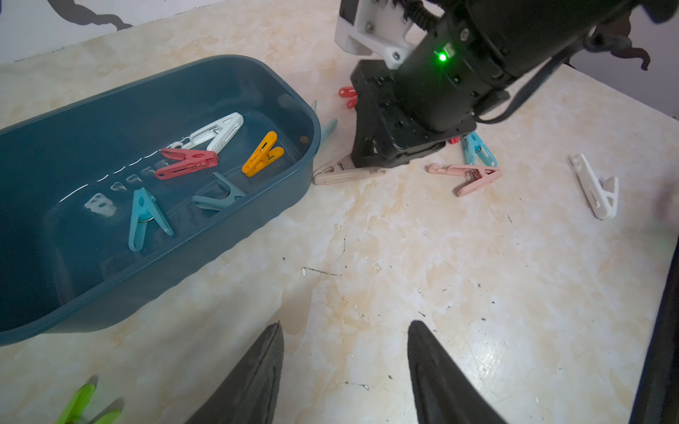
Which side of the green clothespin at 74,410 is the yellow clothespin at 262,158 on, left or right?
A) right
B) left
A
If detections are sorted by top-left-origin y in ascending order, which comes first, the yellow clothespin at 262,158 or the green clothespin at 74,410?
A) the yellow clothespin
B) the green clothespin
A
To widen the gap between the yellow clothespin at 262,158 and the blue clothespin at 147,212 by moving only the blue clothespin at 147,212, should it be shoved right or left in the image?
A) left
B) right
A
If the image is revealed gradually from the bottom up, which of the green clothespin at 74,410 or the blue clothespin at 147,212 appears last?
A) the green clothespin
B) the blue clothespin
B
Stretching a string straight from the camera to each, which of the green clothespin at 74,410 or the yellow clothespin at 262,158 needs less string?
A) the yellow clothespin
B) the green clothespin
B
